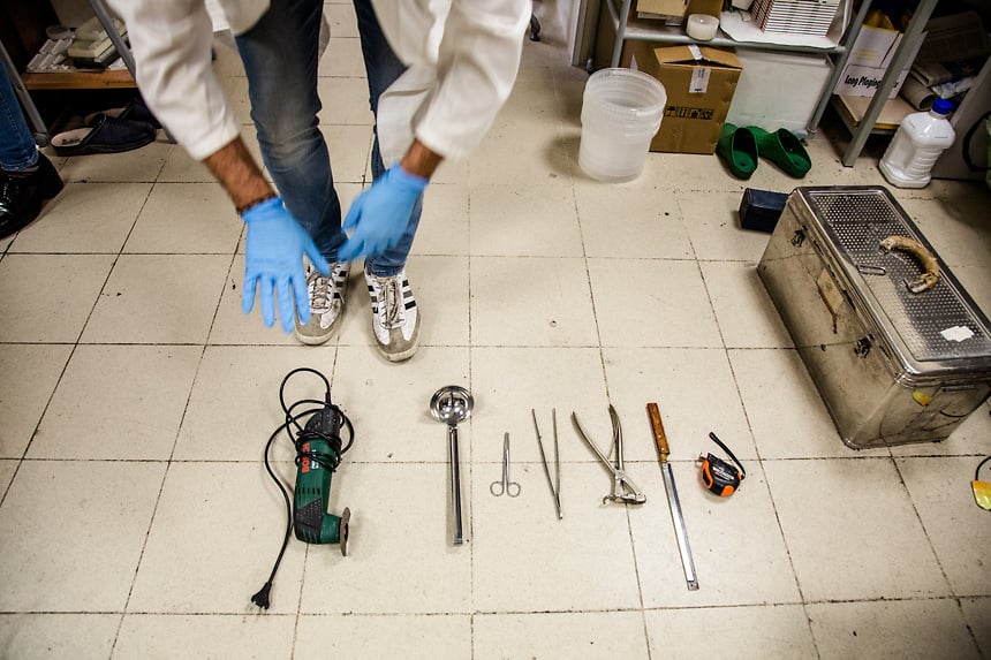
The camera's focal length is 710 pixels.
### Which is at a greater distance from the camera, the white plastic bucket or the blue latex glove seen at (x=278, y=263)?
The white plastic bucket.

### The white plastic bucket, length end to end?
0.27 m.

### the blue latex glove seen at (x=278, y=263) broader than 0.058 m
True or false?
True.

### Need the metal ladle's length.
0.29 m.

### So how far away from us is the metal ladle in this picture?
1.28 m.

